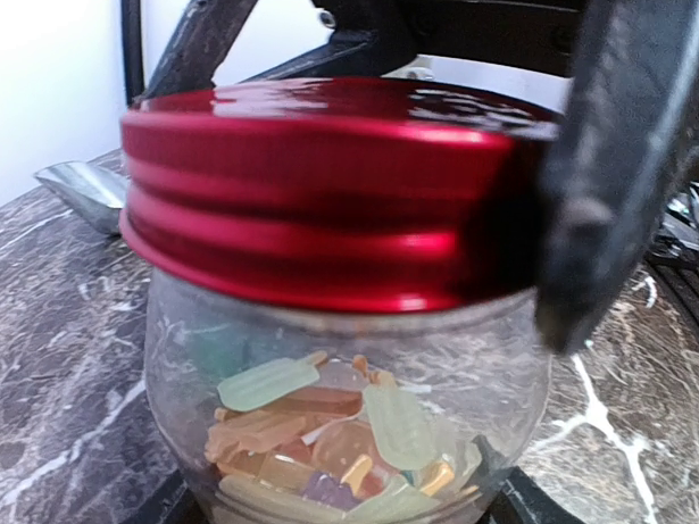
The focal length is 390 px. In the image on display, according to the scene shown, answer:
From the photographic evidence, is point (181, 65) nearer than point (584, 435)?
Yes

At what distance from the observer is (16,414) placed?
128 millimetres

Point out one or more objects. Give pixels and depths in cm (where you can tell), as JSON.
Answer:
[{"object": "clear glass jar", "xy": [346, 360]}, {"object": "metal scoop", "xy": [84, 192], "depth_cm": 25.1}, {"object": "round red lid", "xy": [334, 190]}]

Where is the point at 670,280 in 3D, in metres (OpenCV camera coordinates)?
(0.277, 0.016, 0.258)

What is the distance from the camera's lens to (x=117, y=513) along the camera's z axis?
0.340 ft

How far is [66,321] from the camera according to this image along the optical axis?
19.1cm

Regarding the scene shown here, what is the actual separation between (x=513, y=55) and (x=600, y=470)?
0.525 feet

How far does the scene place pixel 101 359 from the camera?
17.0cm

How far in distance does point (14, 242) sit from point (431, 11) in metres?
0.386

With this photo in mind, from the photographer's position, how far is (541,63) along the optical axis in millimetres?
80

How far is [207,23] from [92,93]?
0.638 metres

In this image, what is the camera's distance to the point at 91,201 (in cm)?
25.1

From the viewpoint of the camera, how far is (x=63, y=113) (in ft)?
1.481

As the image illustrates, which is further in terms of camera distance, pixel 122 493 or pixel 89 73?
pixel 89 73

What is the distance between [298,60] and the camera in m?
0.091

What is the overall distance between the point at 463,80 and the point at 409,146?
56.2cm

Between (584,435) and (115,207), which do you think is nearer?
(584,435)

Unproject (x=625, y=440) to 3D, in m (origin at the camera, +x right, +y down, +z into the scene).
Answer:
(0.129, 0.082, 0.136)
